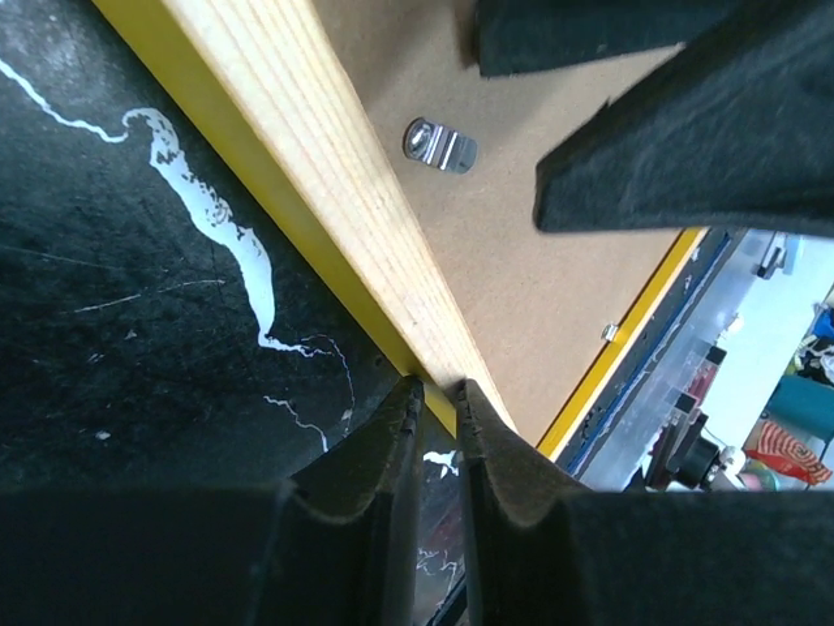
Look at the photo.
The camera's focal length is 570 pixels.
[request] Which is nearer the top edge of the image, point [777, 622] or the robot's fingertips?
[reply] The robot's fingertips.
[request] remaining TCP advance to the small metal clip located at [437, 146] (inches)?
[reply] 0.6 in.
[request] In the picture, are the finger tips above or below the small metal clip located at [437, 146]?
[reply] Below.
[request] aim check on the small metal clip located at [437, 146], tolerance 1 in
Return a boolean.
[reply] False
